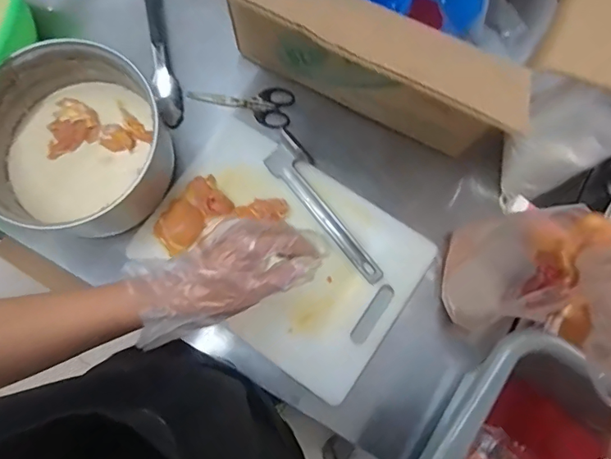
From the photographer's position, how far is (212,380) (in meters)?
0.420

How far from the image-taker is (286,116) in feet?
2.252

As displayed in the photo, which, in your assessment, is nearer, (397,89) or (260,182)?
(397,89)

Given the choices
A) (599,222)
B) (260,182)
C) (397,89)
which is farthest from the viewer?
(260,182)

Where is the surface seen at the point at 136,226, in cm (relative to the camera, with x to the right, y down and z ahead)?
(-23.2, -0.4, 64.8)

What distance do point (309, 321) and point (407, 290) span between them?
13.4 centimetres

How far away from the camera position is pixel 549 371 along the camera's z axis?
575mm

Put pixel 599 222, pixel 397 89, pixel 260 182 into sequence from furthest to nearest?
pixel 260 182 → pixel 397 89 → pixel 599 222

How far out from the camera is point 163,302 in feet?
1.332

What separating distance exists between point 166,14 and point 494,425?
2.410 ft

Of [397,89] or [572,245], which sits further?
[397,89]

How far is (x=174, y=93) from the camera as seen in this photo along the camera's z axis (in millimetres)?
700

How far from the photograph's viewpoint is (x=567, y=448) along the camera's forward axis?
20.27 inches

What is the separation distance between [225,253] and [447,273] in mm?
328

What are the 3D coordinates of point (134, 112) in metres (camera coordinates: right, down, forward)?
(-0.242, -0.165, 0.666)

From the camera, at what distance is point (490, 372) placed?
18.09 inches

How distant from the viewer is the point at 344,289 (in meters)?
0.621

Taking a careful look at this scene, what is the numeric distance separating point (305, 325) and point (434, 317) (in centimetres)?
16.7

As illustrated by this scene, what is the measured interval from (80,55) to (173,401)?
462mm

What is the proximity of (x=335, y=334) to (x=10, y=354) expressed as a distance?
36.1 centimetres

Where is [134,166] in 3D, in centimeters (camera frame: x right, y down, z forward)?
(-23.3, -8.6, 64.3)

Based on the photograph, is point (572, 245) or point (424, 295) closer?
point (572, 245)

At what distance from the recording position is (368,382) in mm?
612
